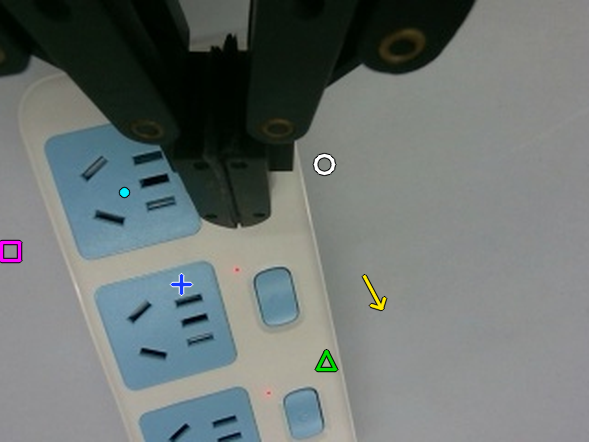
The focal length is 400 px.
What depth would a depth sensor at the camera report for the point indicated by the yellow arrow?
6.4 inches

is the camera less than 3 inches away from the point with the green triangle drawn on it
no

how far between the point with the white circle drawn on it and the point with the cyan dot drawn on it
2.8 inches

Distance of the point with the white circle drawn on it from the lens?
5.7 inches

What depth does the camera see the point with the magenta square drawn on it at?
5.1 inches

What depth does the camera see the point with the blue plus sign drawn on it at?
4.4 inches

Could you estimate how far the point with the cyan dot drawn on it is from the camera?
4.1 inches

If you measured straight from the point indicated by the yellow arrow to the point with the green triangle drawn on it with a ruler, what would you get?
1.7 inches

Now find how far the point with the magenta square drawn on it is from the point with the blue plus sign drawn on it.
2.6 inches

